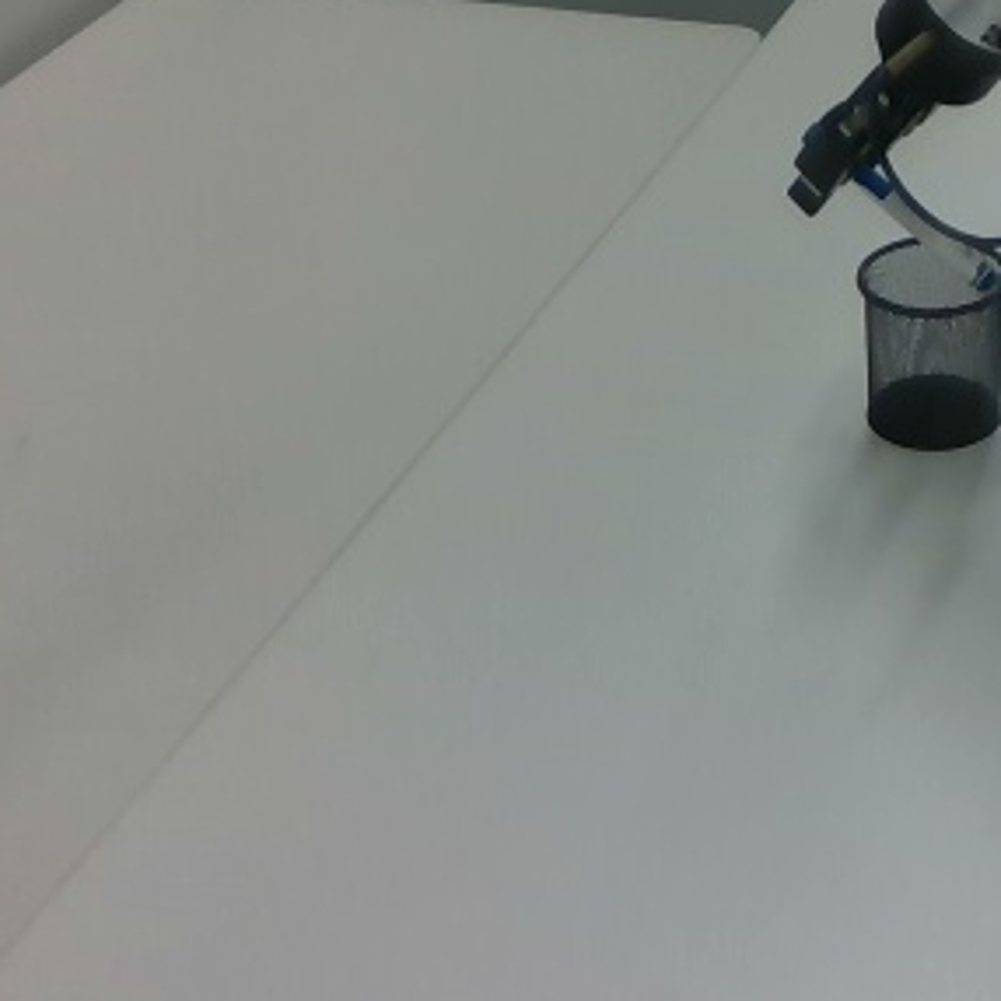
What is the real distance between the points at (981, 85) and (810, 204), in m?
0.14
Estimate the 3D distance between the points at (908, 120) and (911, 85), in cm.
3.8
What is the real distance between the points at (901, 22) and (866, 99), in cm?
4.8
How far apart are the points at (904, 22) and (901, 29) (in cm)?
0.5
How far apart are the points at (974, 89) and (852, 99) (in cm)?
7.7
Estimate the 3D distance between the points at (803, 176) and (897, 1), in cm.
13.0
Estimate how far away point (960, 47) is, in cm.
109.2
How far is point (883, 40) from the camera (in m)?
1.12
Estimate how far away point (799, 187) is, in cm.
121.1
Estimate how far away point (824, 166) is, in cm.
117.4
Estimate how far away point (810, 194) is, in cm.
120.9
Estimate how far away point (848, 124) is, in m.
1.13
